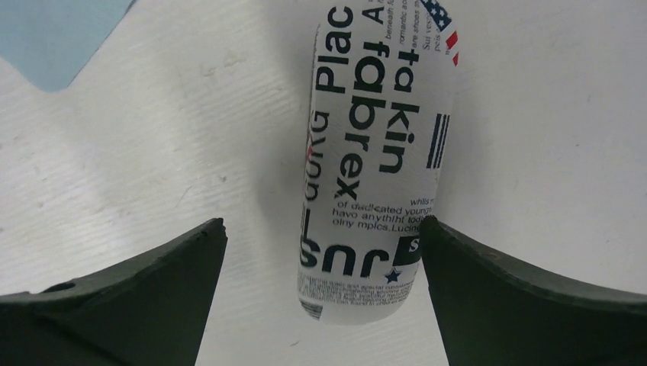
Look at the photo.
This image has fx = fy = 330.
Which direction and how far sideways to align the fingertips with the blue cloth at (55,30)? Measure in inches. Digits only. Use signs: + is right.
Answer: -5.1
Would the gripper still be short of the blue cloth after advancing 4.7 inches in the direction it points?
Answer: No.
